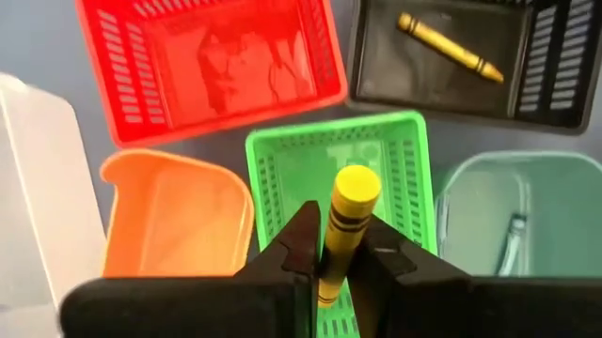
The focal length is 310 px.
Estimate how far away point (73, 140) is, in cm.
23.8
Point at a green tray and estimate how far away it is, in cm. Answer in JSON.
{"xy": [297, 155], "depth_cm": 24.6}
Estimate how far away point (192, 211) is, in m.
0.25
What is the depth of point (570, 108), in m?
0.20
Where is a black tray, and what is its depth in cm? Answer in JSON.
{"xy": [536, 38], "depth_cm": 22.6}
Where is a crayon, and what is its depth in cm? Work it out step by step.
Location: (408, 23)
Edges: (399, 18), (503, 78)
Size in the image = √((503 − 399)² + (78 − 18)²) = 120 px
Physical size ≈ 9.2 cm
Depth = focal length × physical size / size in the image = 310 × 9.2 / 120 = 23.8 cm
